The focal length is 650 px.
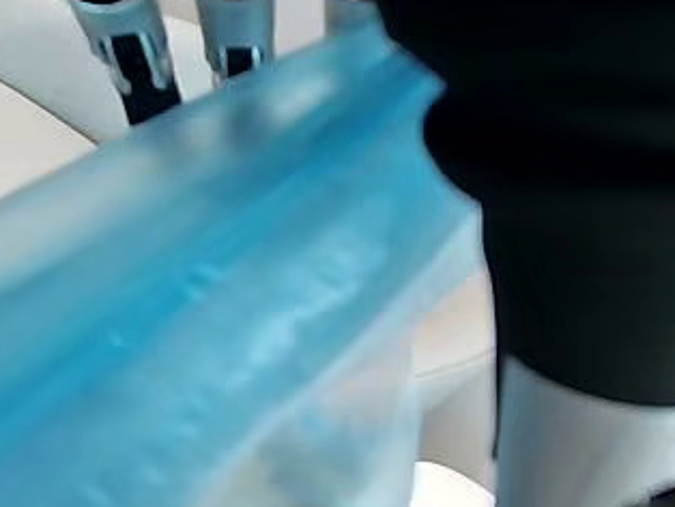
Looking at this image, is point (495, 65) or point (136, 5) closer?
point (495, 65)

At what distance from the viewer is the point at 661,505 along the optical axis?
6.8 centimetres

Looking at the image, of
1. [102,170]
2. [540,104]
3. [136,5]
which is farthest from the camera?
[136,5]

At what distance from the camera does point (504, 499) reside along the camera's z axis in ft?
0.254

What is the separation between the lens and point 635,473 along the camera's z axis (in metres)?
0.065

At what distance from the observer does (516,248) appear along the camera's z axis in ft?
0.193

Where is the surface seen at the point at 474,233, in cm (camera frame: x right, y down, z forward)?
(2.4, -0.4, 11.5)

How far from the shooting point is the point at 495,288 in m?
0.067

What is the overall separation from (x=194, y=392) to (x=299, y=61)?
6.4 centimetres

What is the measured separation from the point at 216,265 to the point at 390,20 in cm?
4.7

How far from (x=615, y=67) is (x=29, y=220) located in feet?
0.217

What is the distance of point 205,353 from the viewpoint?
0.093 metres

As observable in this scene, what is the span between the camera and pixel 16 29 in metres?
0.851

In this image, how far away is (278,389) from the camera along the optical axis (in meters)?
0.098

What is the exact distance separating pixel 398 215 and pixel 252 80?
3.7 cm

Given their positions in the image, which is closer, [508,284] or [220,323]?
[508,284]

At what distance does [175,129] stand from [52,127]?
88.5cm

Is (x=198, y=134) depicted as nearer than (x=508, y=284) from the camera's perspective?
No

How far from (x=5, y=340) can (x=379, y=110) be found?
6.8cm

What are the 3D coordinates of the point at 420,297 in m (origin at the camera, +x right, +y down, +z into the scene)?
(0.014, 0.008, 0.112)

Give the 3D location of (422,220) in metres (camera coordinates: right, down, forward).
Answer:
(0.014, -0.006, 0.110)

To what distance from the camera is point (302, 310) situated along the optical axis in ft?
0.326

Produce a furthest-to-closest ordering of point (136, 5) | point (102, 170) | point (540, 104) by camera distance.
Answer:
point (136, 5), point (102, 170), point (540, 104)
